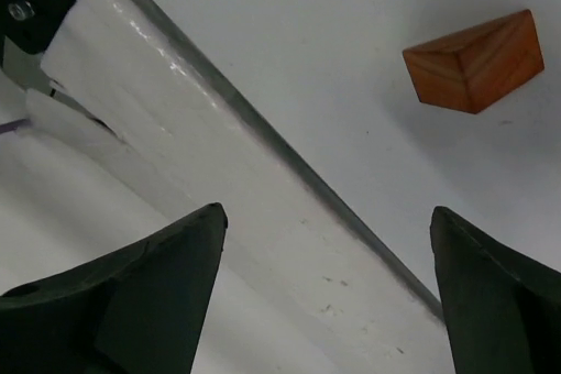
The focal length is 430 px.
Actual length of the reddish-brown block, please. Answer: Around 57 mm
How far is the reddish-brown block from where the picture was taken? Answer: Around 177 mm
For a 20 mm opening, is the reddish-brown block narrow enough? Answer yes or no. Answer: No
